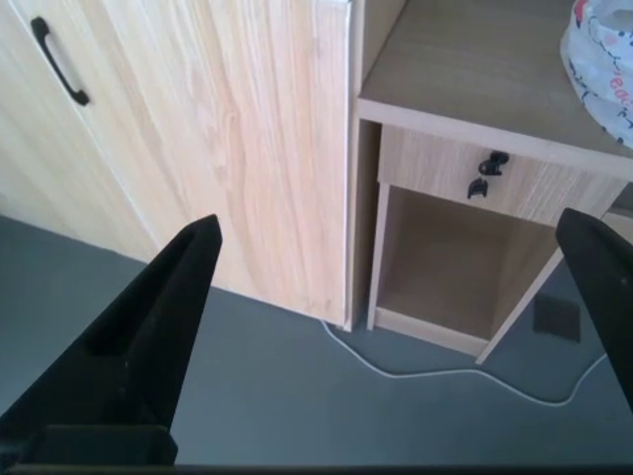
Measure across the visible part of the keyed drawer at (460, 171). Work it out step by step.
Actual size ~ 28.8 cm
Edge pixels: (381, 153), (607, 207)
Size in the image = sqrt((607 - 381)**2 + (207 - 153)**2) = 232 px
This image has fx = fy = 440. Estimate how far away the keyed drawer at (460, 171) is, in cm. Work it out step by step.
Distance = focal length * actual size / size in the image = 440 * 28.8 / 232 = 54.6 cm
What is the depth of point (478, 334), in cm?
96.9
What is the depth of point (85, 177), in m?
0.838
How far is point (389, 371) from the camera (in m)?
1.056
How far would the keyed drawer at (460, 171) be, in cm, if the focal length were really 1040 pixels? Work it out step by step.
Distance = focal length * actual size / size in the image = 1040 * 28.8 / 232 = 129.1 cm
